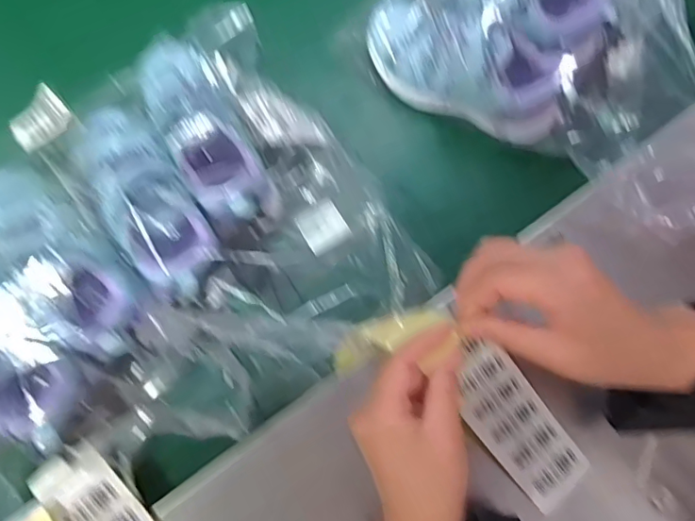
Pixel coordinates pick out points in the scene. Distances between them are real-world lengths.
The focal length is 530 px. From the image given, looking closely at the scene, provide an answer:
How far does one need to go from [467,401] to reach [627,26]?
1.197 feet

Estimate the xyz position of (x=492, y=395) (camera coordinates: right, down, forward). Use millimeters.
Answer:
(101, 94, 367)

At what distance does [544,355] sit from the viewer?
0.316 meters

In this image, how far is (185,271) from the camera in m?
0.384

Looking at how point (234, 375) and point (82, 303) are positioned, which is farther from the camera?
point (234, 375)

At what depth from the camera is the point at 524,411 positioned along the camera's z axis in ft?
1.236

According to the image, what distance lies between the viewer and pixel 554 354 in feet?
1.027

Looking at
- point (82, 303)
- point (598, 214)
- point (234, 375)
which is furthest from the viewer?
point (598, 214)

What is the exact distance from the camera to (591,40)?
0.450 metres

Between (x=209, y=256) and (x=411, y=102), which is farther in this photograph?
(x=411, y=102)

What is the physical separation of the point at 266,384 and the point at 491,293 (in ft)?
0.635

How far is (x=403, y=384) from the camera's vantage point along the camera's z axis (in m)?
0.327

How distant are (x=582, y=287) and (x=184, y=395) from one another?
0.896 ft

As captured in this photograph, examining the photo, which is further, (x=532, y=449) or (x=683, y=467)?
(x=683, y=467)

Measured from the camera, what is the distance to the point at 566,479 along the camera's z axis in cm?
38.4

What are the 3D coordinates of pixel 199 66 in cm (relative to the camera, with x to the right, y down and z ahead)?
(-11.8, -15.4, 42.7)

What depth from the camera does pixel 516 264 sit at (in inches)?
12.21

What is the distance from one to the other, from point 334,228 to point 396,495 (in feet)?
0.729

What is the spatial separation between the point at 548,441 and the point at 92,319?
33.5 centimetres

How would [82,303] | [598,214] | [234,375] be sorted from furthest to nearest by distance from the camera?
[598,214]
[234,375]
[82,303]

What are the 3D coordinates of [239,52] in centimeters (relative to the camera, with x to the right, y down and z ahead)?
(-8.9, -17.1, 44.3)

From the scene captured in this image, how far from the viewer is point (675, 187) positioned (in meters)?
0.403

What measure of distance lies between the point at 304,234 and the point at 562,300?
0.227 meters
